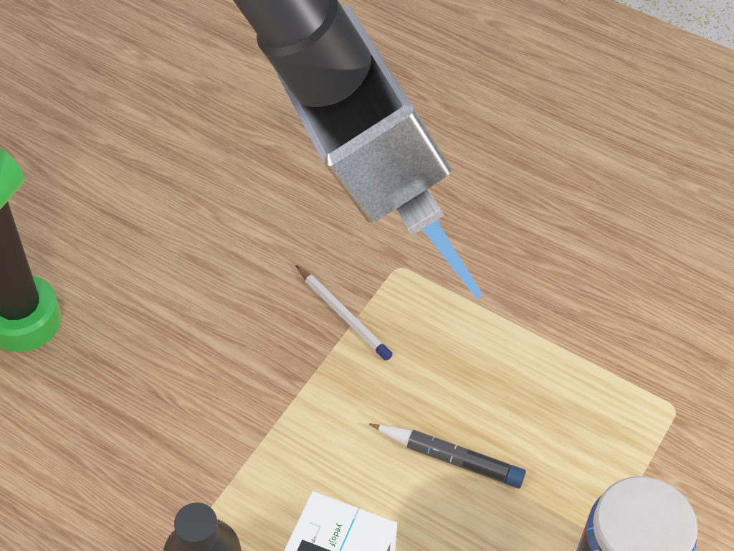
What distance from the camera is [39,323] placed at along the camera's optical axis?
1165 mm

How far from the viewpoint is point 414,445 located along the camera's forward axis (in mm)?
1119

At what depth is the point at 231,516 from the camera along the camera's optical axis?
1.091 meters

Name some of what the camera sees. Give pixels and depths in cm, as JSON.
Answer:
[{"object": "pencil", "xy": [346, 315], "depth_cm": 120.3}]

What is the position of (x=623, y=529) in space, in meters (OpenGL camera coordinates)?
(0.188, -0.186, -0.938)

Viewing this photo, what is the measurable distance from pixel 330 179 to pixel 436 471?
346mm

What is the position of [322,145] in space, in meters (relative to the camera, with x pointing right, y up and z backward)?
(-0.022, 0.066, -0.651)

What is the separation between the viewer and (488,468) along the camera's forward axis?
110.5 cm

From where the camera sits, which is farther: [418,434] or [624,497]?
[418,434]

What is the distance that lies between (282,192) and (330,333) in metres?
0.179

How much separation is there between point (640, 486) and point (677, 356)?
0.865ft

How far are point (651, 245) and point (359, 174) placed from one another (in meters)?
0.679

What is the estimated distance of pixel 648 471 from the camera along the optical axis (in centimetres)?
112.4

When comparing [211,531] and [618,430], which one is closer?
[211,531]

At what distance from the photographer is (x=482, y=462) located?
1.106 m

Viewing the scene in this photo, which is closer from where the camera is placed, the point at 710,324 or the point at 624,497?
the point at 624,497

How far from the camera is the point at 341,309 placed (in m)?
1.207

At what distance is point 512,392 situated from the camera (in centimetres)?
116.8
